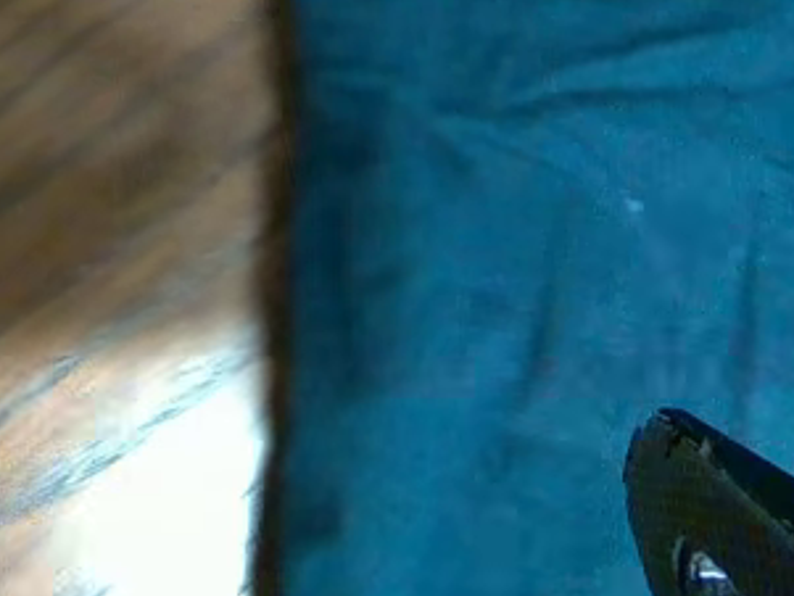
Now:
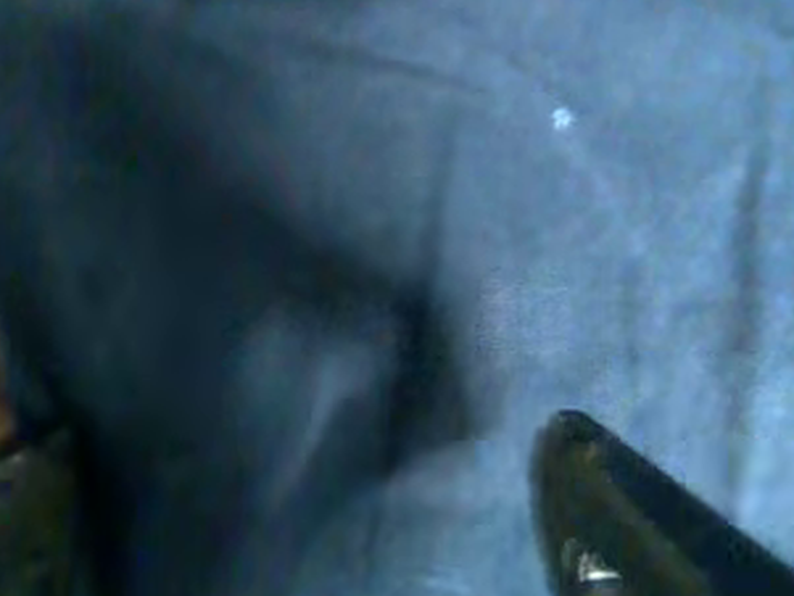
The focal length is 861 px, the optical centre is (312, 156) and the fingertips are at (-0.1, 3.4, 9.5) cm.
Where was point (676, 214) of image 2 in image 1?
[704, 274]
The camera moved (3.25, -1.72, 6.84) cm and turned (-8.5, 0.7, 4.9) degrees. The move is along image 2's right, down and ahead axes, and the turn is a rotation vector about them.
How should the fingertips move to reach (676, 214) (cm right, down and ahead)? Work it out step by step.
Same point in image 1: (704, 274)
Lens distortion: small
Corrected for the turn = (704, 274) rotated by (8.5, -0.7, -4.9) degrees = (692, 112)
Shift in y = 112 − 214 = -102 px
Pixels from centre = 112 − 156 = -44 px
Depth = (focal length × move down − pixels from centre × move ahead) ÷ shift = (861 × (-1.72) − (-44) × 6.84) ÷ (-102) = (-1480.92 − (-300.96)) ÷ (-102) = -1179.96 ÷ (-102) = 11.6 cm
Right of the camera = (x − centre x) × depth ÷ focal length = (676 − 312) × 11.6 ÷ 861 = 4.9 cm
Down from the camera = (y − centre y) × depth ÷ focal length = (214 − 156) × 11.6 ÷ 861 = 0.8 cm
Offset = (right, down, depth) − fingertips = (4.9, 0.8, 11.6) − (-0.1, 3.4, 9.5) = (5.0, -2.6, 2.1) cm
Is that point where the fingertips would close? no
